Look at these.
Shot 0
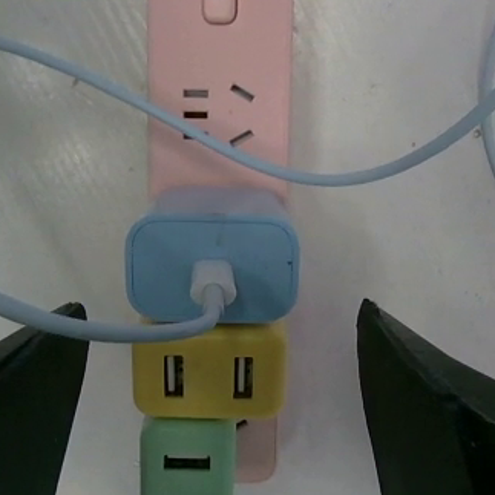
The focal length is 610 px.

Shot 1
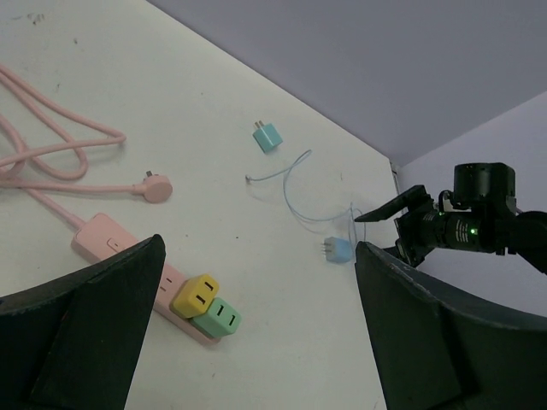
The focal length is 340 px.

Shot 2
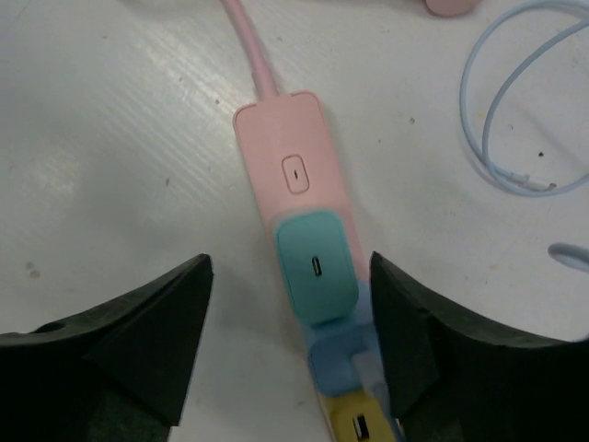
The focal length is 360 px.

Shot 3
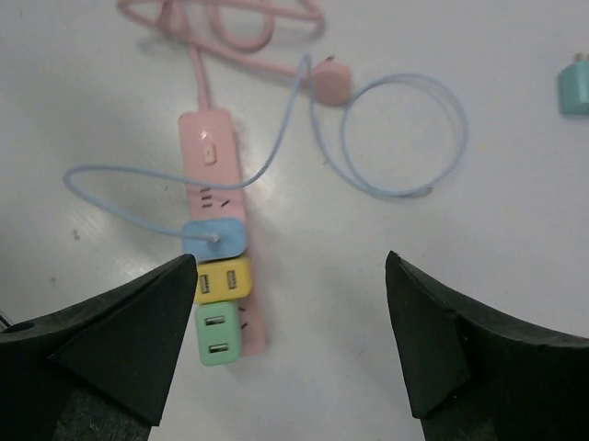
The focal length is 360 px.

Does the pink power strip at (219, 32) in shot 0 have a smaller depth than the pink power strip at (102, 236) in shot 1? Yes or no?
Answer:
Yes.
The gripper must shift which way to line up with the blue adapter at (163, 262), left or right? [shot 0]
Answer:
Left.
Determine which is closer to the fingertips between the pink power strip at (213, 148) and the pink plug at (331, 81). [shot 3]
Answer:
The pink power strip.
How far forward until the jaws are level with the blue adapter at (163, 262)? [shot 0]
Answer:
~1.0 centimetres.
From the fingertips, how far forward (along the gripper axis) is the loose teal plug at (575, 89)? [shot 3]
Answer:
~23.5 centimetres.
